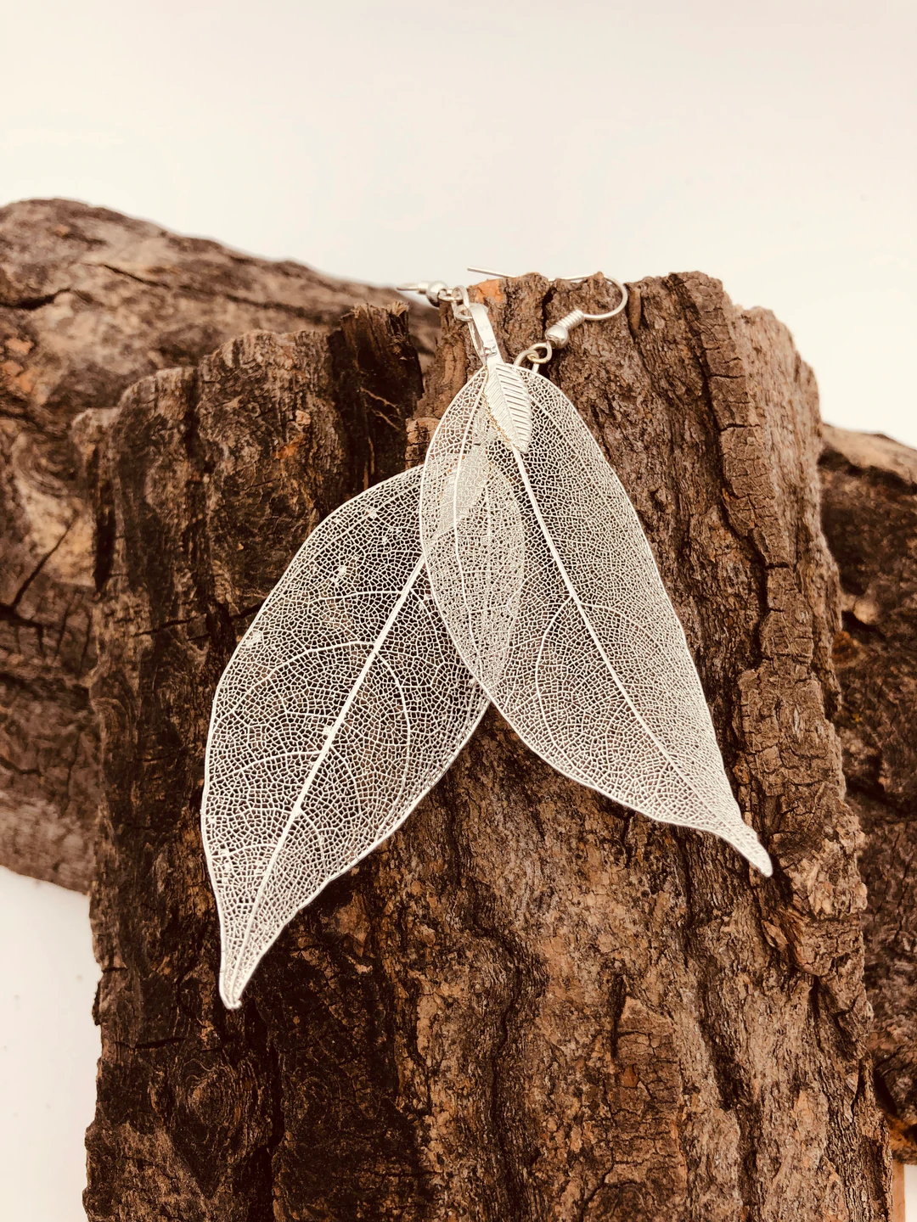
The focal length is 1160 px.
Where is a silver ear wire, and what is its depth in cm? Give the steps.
Position in the image: (581, 316)
Edges: (547, 340), (627, 290)
Apparent span = sqrt((627 - 547)^2 + (340 - 290)^2) = 94 px
Real span: about 1.0 cm
Distance = focal length * real span / apparent span = 1160 * 1.0 / 94 = 12.3 cm
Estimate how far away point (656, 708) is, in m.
0.10
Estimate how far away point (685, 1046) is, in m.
0.10
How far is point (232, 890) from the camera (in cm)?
9.9
